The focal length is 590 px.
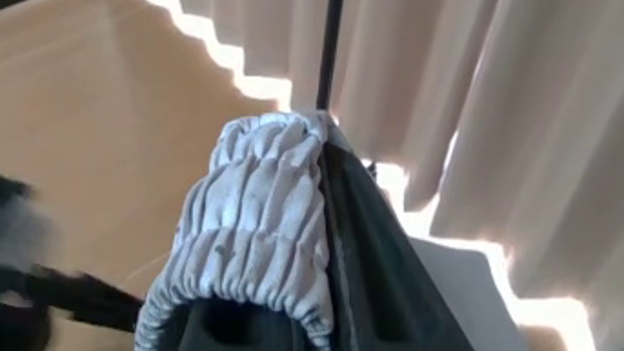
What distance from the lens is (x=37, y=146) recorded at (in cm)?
129.5

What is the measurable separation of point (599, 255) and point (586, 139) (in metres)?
0.202

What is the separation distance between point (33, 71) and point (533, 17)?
1.201m

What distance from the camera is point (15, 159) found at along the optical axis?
1.271 m

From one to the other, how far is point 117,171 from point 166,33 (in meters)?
0.484

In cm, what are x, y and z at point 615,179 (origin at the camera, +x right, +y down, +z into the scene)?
(41.7, 0.6, 85.8)

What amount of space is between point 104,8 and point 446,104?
108.7 cm

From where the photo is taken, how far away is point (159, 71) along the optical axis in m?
1.461

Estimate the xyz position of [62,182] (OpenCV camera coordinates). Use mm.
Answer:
(-540, 16, 1228)

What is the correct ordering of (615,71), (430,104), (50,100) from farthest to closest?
(50,100) → (430,104) → (615,71)

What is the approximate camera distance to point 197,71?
1462mm

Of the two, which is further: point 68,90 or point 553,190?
point 68,90

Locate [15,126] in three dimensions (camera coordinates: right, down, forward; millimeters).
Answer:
(-703, -117, 1335)

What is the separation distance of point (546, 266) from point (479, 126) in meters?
0.277

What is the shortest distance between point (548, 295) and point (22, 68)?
1324 millimetres

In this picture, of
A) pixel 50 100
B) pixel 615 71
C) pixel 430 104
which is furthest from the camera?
pixel 50 100

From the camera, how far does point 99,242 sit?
113.2 centimetres

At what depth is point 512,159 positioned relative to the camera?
96.7 cm

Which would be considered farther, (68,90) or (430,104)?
(68,90)

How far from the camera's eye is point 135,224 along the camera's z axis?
116.1 centimetres

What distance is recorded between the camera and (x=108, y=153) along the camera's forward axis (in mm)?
1281

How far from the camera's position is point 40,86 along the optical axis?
1.424 m

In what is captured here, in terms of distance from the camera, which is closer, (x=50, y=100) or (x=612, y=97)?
(x=612, y=97)
